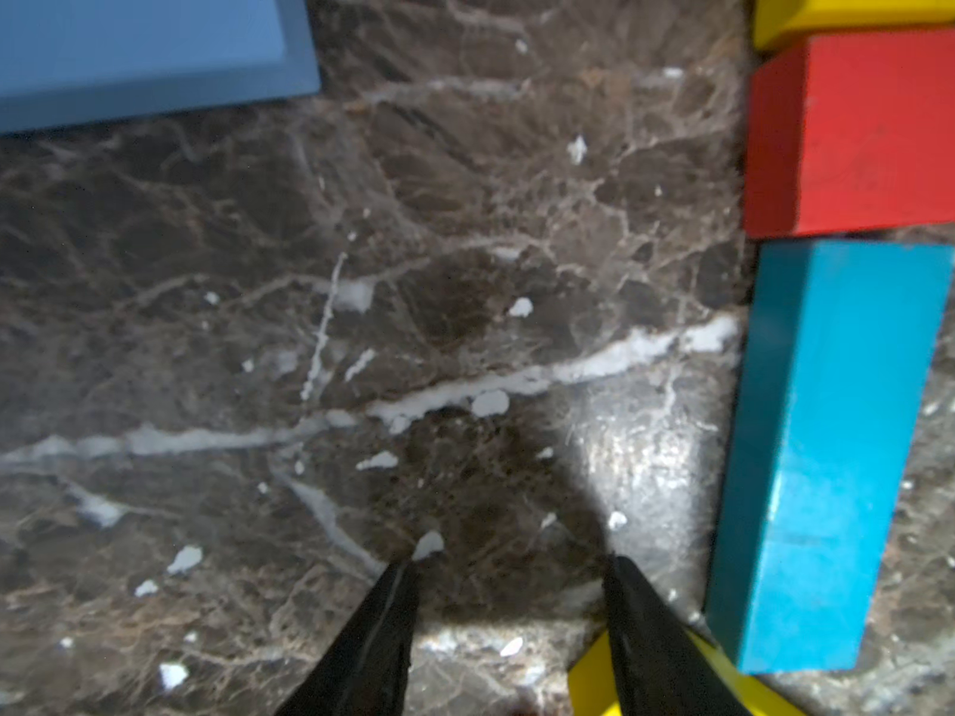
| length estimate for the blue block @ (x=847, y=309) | 3.4 inches |
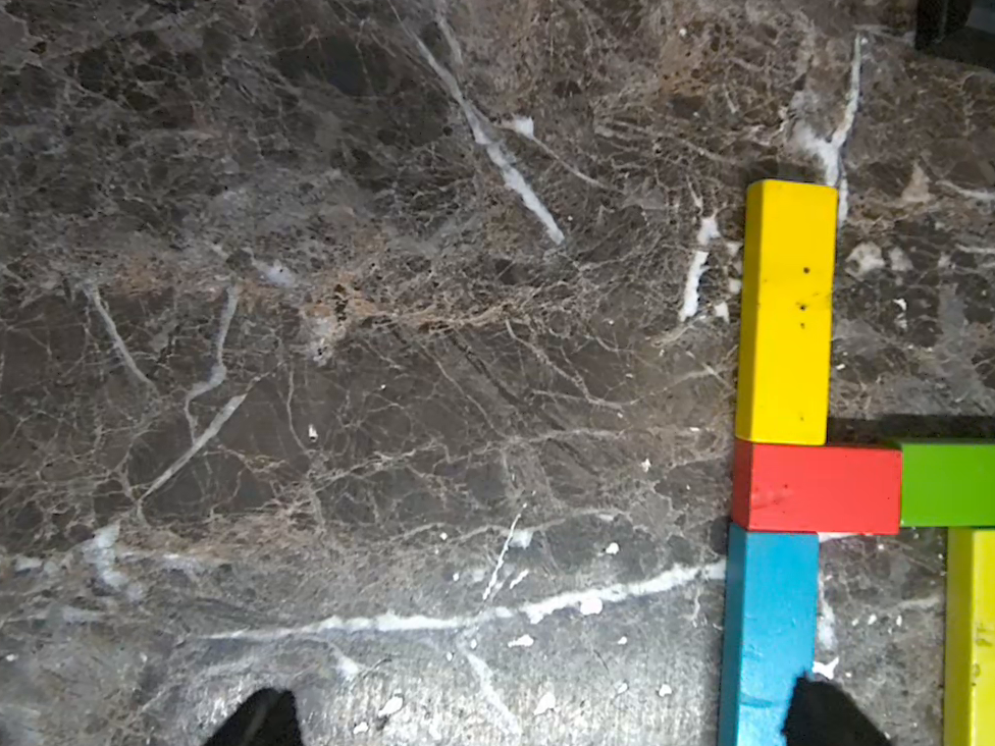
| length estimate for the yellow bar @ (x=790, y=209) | 3.5 inches |
